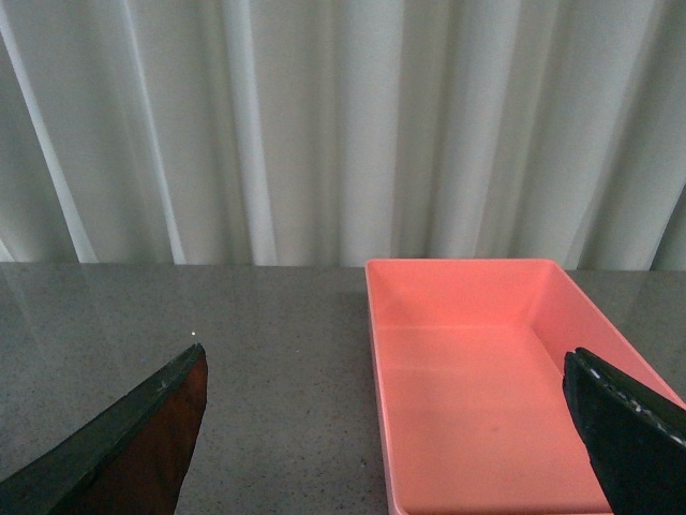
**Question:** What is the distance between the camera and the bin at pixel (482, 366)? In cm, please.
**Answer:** 51.6

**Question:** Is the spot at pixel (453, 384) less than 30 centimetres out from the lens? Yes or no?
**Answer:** no

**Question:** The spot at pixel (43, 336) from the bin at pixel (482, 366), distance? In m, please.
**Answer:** 0.575

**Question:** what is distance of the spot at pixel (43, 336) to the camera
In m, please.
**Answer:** 0.568

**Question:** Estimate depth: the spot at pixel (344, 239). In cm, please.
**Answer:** 73.5

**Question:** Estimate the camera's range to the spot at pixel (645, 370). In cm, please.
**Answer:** 36.5

